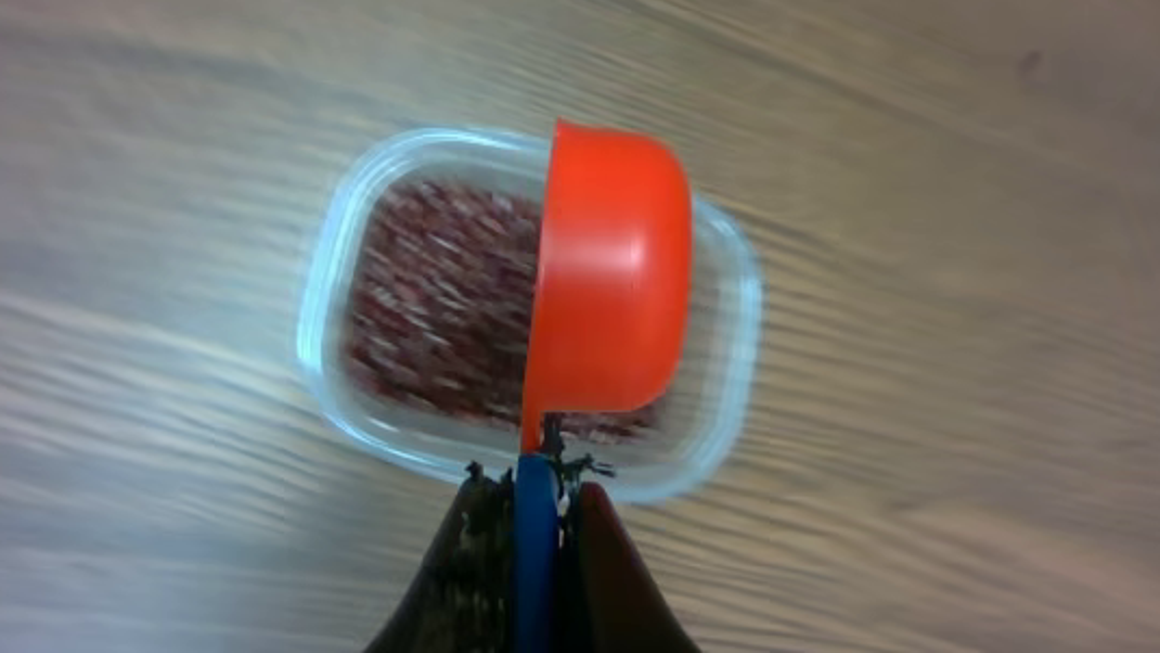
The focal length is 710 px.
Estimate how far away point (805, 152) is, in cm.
35.9
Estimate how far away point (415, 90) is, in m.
0.315
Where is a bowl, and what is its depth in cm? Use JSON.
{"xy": [419, 439], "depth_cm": 23.4}
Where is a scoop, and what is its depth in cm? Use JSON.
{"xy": [616, 200], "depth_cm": 13.2}
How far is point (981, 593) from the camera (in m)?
0.358
